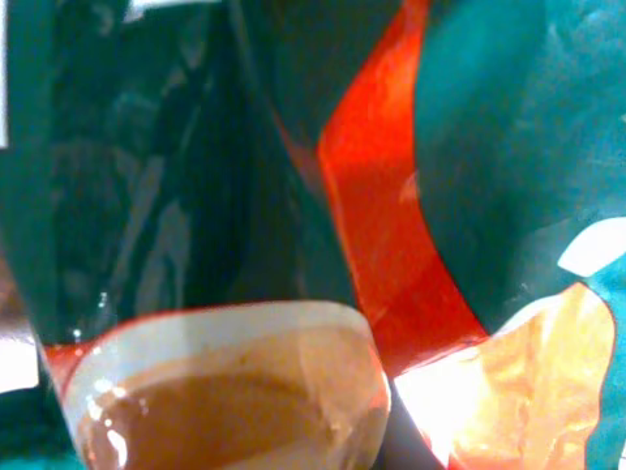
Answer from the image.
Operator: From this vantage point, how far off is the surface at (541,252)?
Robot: The picture puts the surface at (541,252) at a depth of 5.5 inches.
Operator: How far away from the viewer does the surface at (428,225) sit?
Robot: The distance between the lens and the surface at (428,225) is 5.7 inches.
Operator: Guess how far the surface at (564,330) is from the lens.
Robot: The estimated depth of the surface at (564,330) from the camera is 5.5 inches.
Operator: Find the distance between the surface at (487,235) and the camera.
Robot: The surface at (487,235) sits 5.6 inches from the camera.
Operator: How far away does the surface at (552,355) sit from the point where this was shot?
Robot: Relative to the camera, the surface at (552,355) sits at a depth of 5.5 inches.
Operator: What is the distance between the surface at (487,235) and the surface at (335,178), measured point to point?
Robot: The real-world distance between the surface at (487,235) and the surface at (335,178) is approximately 2.1 inches.
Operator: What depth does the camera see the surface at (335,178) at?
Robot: Looking through the camera, the surface at (335,178) is about 5.7 inches away.
